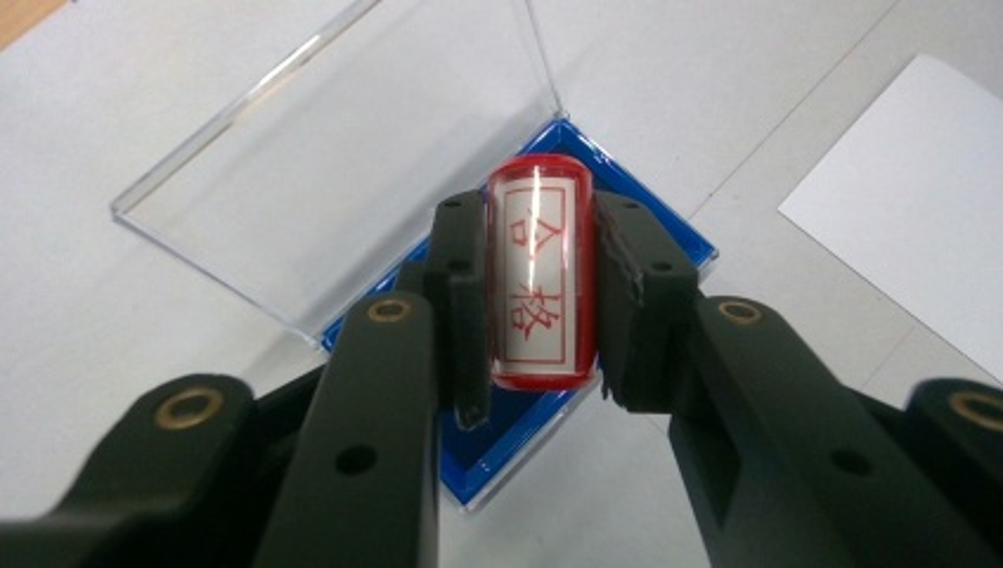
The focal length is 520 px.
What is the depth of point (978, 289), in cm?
20.1
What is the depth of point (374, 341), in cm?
7.3
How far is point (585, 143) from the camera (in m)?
0.207
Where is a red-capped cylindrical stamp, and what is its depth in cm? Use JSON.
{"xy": [540, 263], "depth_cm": 10.2}
